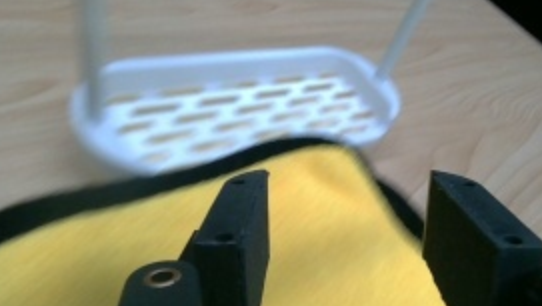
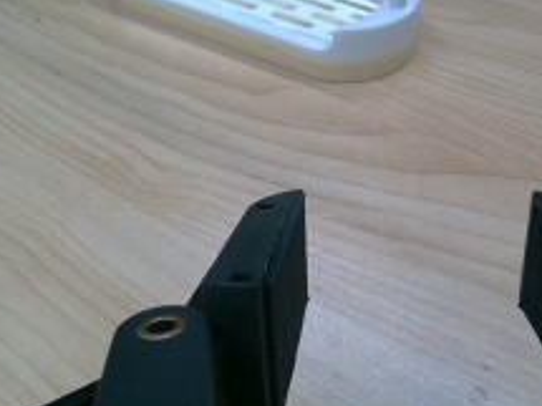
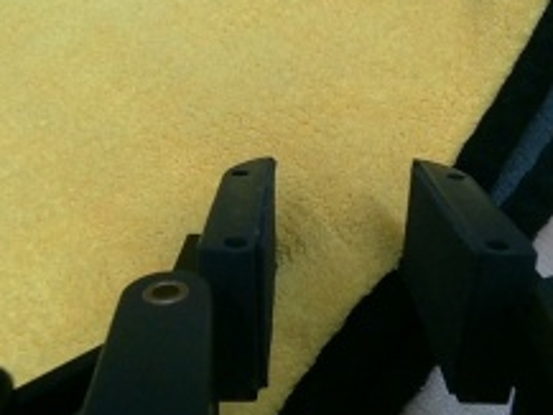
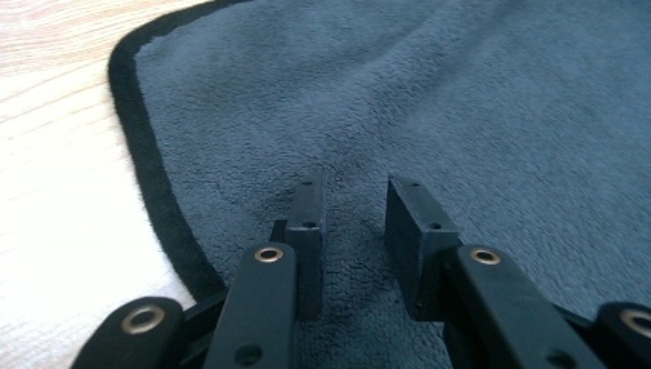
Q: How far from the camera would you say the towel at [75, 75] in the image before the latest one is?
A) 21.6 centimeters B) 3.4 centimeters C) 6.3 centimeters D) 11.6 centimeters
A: D
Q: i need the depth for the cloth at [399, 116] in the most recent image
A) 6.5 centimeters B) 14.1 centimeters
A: B
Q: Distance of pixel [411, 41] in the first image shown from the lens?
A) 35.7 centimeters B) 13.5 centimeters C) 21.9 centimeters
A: A
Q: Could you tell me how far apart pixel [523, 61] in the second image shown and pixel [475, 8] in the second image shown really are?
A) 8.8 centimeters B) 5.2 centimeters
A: B
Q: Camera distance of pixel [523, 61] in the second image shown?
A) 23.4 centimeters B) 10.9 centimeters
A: A
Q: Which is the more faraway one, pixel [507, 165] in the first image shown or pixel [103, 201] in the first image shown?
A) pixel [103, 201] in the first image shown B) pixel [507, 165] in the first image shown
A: B
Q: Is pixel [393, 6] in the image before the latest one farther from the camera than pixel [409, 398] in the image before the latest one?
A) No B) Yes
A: B
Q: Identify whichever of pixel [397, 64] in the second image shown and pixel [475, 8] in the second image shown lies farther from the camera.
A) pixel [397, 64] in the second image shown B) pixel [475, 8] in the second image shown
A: B
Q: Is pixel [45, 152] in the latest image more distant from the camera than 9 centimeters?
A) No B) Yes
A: B
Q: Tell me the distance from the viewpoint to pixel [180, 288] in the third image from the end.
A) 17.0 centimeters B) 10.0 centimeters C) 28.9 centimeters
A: A
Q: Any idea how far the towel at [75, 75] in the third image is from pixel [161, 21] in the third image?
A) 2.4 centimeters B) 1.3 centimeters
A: A
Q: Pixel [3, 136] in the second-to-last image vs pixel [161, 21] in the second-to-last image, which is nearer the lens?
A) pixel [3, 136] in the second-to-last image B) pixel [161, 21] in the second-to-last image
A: A
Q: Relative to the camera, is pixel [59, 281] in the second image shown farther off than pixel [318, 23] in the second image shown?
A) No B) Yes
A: A
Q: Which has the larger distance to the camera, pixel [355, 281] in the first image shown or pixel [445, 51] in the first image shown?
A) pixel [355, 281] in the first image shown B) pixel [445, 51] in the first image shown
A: B
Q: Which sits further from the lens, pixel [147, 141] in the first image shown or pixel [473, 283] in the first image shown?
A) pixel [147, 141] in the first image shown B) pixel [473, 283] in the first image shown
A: A
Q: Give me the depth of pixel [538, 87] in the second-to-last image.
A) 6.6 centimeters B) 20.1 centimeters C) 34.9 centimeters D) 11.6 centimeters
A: D
